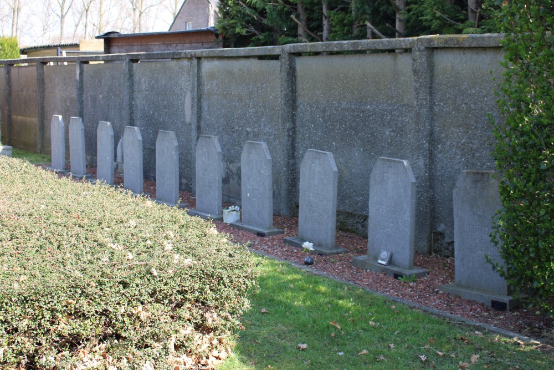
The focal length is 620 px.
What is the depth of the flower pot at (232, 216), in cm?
957.8
